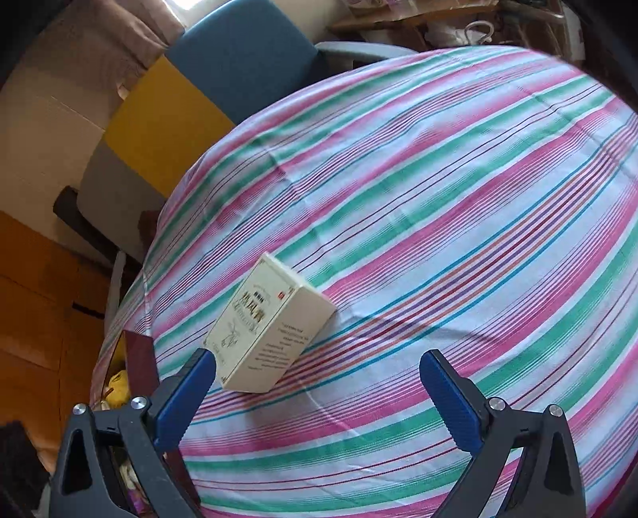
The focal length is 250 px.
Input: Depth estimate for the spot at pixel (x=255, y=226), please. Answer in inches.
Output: Maybe 11.1 in.
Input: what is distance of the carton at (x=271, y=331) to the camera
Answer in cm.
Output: 15.9 cm, roughly.
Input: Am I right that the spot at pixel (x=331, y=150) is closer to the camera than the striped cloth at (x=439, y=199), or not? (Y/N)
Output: N.
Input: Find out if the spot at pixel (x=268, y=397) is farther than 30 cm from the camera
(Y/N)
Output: N.
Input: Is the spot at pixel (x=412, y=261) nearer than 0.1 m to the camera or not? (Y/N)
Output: N.
